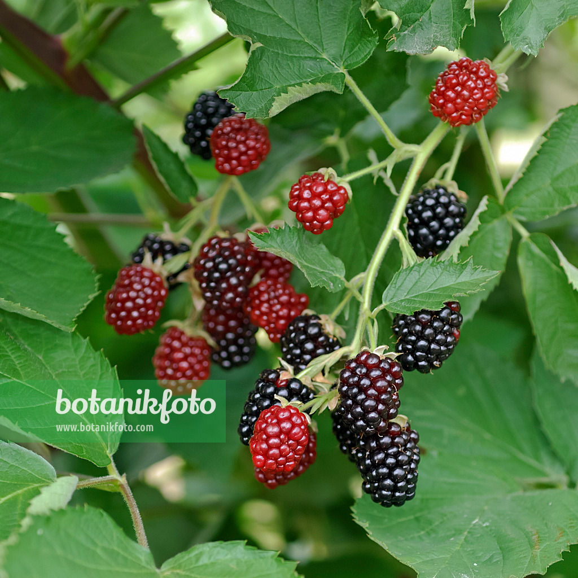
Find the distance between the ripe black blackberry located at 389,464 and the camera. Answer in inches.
I'd say 9.8in.
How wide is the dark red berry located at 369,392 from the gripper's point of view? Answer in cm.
It measures about 1.7cm.
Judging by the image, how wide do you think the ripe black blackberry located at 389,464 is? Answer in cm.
That'd be about 1.8cm.
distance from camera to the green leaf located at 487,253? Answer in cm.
The depth is 29.2cm.
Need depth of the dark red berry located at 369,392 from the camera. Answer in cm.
It's about 23.5cm away.
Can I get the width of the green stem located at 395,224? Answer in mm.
Around 4mm, I'd say.
